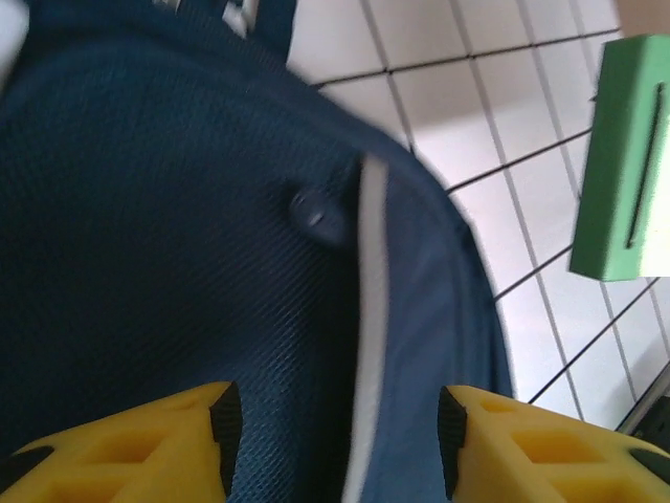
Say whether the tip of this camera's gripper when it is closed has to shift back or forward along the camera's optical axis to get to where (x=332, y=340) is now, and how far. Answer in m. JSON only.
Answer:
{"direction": "forward", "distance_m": 0.050}

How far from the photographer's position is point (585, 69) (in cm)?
45.7

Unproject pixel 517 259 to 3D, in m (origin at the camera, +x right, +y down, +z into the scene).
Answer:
(0.165, 0.005, 0.369)

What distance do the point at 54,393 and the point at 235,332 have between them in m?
0.05

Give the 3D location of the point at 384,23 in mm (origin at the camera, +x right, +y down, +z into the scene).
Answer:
(39, -174, 310)

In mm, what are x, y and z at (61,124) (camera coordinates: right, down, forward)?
(-80, -38, 120)

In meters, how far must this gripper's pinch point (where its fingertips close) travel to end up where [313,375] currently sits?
0.05

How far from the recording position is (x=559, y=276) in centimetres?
40.0

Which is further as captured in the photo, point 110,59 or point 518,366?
point 518,366

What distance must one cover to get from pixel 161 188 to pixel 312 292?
2.34 inches

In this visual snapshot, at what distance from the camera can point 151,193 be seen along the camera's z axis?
0.13m

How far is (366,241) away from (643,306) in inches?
19.30

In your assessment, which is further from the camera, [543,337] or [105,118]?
[543,337]

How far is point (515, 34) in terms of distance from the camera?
1.295 feet

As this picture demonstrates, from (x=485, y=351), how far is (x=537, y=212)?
0.24 m

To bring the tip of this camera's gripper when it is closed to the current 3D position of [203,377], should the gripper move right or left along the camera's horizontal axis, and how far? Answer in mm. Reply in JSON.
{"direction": "left", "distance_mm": 41}

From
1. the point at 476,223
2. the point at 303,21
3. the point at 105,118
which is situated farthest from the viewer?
the point at 476,223

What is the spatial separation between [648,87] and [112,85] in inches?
7.33

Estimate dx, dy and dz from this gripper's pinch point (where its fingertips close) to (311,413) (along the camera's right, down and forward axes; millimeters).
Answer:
(-9, 20, 46)

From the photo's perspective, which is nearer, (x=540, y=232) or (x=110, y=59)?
(x=110, y=59)

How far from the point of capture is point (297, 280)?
142mm

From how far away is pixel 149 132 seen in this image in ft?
0.42

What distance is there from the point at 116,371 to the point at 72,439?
5.7 centimetres

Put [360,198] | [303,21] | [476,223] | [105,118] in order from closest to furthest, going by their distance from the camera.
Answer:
[105,118] → [360,198] → [303,21] → [476,223]

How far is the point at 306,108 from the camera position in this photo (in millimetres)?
152

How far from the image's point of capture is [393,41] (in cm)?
31.3

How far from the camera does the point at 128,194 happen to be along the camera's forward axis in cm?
12.6
